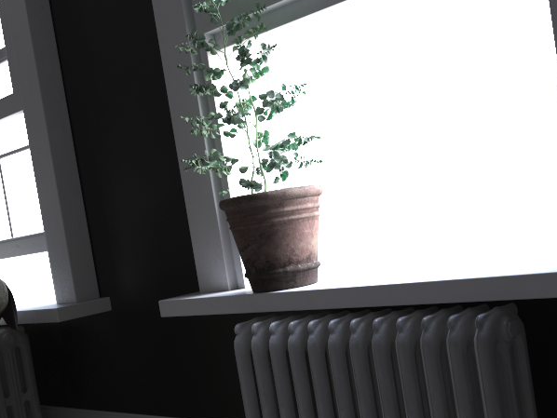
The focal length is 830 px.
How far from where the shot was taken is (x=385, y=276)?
2.73 metres

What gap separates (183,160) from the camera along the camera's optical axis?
9.33 ft

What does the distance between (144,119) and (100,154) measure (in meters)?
0.39

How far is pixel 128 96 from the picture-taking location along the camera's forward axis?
3.75 m

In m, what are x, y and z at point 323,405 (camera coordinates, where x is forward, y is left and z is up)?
(2.59, -0.14, -0.62)

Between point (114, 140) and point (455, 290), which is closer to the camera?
point (455, 290)

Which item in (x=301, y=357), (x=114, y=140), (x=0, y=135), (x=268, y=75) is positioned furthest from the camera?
(x=0, y=135)

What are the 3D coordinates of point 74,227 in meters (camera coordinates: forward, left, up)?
(4.03, 1.00, -0.09)

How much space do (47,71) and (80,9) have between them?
1.12ft

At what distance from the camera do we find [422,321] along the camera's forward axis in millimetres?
2304

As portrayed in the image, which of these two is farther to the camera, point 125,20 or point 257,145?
point 125,20

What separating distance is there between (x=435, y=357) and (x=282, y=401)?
2.10 feet

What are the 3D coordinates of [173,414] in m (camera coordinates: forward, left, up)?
(3.77, 0.49, -0.95)

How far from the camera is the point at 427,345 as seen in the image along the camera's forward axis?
2.29m

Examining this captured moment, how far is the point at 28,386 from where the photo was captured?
14.1ft

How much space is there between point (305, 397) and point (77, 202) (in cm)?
188

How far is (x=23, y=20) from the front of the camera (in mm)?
4025

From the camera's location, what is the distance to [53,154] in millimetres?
4000

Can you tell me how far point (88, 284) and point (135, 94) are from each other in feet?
3.23

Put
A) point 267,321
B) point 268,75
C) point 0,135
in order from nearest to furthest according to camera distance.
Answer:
point 267,321
point 268,75
point 0,135

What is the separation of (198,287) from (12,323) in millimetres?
1011

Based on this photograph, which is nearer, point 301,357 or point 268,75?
point 301,357

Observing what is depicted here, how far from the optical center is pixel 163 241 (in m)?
3.69
